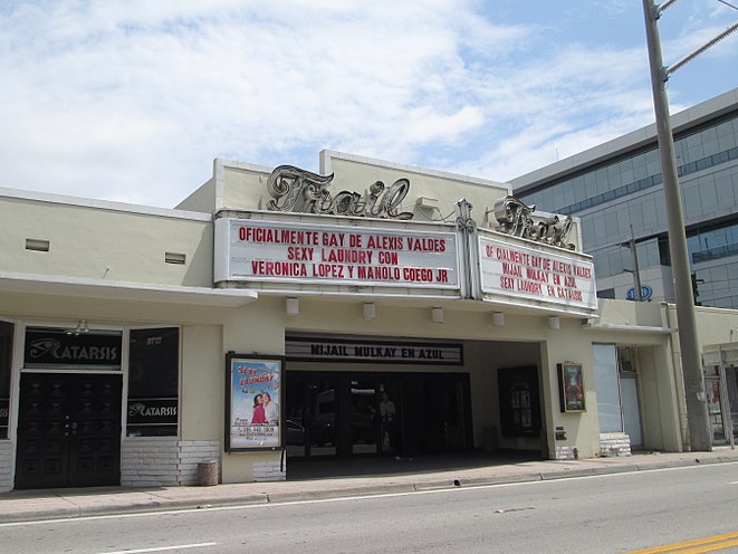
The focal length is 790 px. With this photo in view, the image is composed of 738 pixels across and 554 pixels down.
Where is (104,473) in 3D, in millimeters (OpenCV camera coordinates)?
(-5325, 3944, 15703)

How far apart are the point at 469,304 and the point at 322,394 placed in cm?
551

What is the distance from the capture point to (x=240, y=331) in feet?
54.8

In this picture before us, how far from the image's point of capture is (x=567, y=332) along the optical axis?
2226 cm

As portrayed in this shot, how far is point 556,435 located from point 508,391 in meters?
2.56

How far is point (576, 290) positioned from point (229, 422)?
10.6 metres

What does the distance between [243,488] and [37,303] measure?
207 inches

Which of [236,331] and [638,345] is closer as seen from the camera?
[236,331]

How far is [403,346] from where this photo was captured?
918 inches

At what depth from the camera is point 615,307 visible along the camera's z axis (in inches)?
945

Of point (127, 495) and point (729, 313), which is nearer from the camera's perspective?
point (127, 495)

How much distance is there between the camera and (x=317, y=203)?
691 inches

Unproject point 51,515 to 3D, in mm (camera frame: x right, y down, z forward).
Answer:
(-4785, 3598, 11754)

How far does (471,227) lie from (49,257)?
373 inches

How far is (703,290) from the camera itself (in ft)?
207

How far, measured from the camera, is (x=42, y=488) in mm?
14972

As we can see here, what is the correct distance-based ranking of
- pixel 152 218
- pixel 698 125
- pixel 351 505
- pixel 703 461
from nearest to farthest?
pixel 351 505
pixel 152 218
pixel 703 461
pixel 698 125

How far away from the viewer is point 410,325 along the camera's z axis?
1931 cm

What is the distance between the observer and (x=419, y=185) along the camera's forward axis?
66.0 feet

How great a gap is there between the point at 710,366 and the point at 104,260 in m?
19.5

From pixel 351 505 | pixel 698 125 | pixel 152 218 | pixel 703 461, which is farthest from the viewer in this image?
pixel 698 125

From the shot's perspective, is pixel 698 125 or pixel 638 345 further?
pixel 698 125

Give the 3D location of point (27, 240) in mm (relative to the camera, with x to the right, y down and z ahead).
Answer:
(-6306, -669, 14287)
